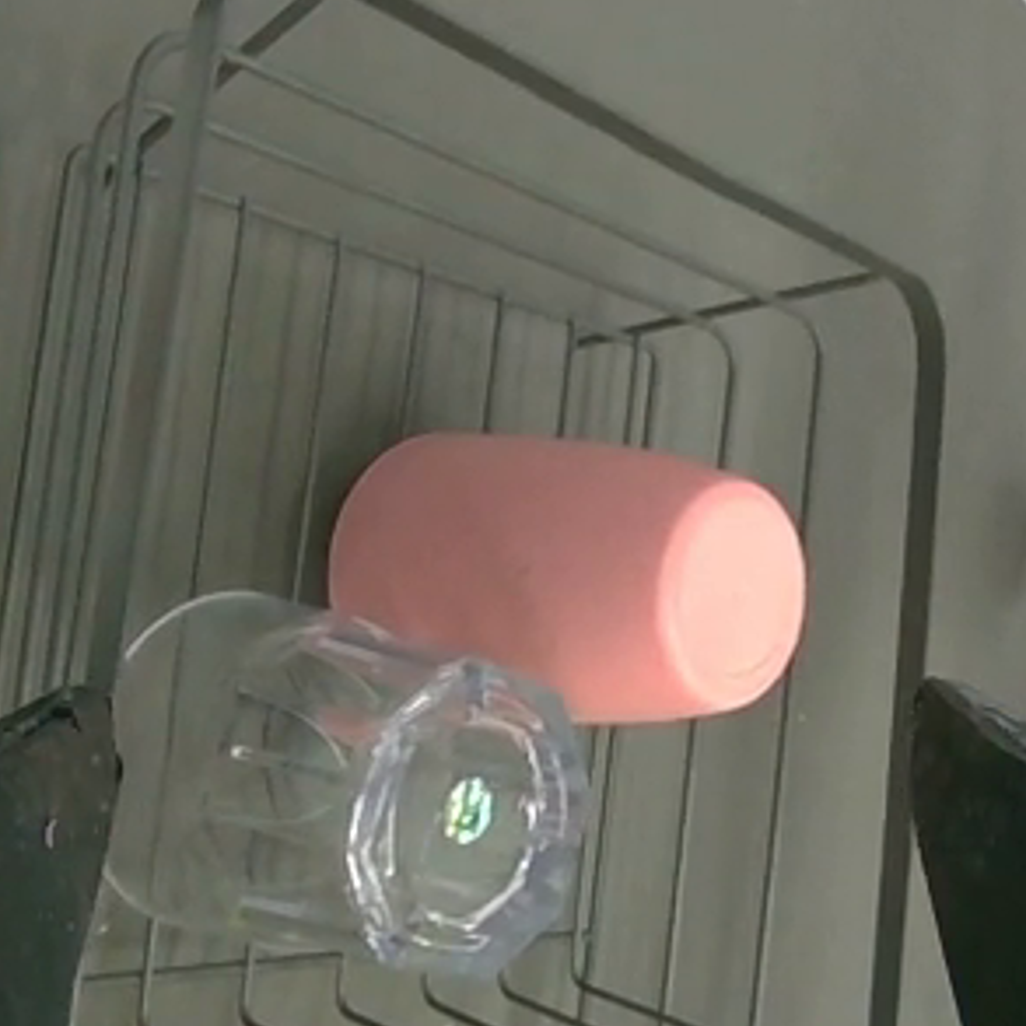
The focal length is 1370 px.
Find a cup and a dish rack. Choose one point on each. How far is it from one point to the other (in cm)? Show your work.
Cup: at (344, 786), depth ≈ 26.4 cm
Dish rack: at (351, 232), depth ≈ 39.1 cm
Offset in the image plane ≈ 13.6 cm
Depth offset = 39.1 - 26.4 = 12.7 cm
Straight-line distance = √(offset in the image plane² + depth offset²) = √(13.6² + 12.7²) = 18.6 cm
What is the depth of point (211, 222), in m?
0.359
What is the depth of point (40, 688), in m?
0.331
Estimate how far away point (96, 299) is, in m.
0.337
